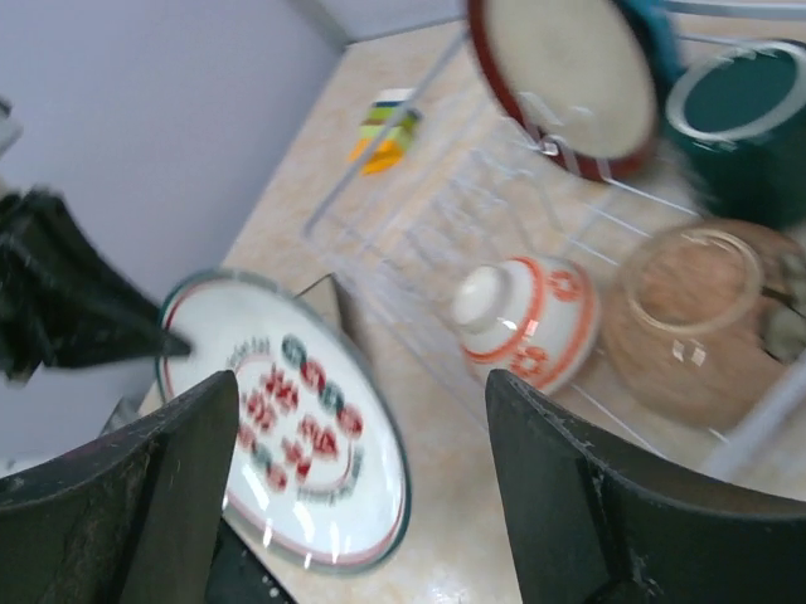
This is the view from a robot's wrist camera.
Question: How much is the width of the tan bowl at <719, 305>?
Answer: approximately 11.8 centimeters

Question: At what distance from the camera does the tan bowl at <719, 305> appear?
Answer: approximately 28.5 centimeters

